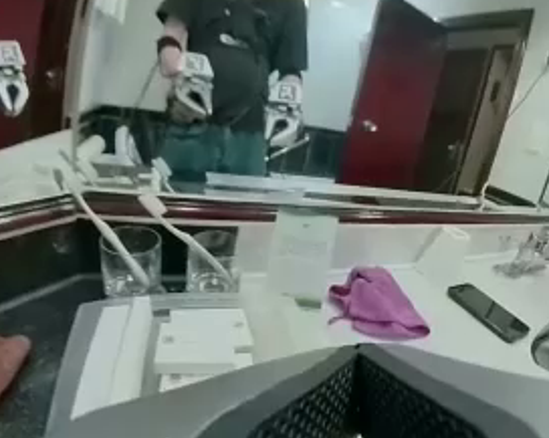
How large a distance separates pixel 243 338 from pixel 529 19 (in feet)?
6.65

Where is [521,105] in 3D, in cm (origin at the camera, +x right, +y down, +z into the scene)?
(131.4, -60.9, 121.9)

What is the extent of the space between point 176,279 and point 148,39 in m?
1.59

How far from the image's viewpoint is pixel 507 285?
1.927 ft

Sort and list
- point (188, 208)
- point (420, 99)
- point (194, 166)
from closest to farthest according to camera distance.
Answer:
point (188, 208), point (194, 166), point (420, 99)

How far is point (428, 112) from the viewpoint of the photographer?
1.95 meters

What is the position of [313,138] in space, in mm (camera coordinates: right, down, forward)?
(354, -762, 2784)

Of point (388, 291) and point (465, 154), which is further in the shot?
point (465, 154)

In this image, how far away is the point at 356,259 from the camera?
0.58m

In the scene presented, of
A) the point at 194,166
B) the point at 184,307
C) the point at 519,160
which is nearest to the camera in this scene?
the point at 184,307

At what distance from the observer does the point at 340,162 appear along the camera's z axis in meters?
1.89

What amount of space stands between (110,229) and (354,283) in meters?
0.37

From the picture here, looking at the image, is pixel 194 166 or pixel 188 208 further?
pixel 194 166

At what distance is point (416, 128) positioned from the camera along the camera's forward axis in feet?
6.46

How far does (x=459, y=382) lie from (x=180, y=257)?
45.5 centimetres

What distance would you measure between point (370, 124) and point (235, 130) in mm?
1085

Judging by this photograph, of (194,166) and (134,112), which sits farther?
(134,112)

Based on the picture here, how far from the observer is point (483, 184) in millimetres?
1507

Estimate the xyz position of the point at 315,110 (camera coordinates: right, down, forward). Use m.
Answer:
(0.316, -0.891, 2.369)

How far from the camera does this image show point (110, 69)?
1.49m

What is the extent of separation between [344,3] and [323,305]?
2.30 m

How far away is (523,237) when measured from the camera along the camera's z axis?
2.498 feet

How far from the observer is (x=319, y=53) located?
6.858ft
